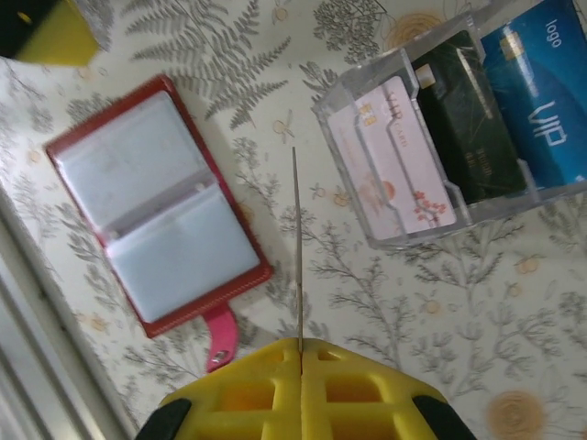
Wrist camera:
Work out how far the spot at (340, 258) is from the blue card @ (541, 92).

That's roughly 146 mm.

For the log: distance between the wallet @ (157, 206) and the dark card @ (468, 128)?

Roughly 200 mm in a straight line.

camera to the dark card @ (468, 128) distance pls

It's about 187 mm away.

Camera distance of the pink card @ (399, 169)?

Maybe 206 mm.

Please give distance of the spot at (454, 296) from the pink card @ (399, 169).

roughly 100 mm

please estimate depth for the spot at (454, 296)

241 mm, roughly.

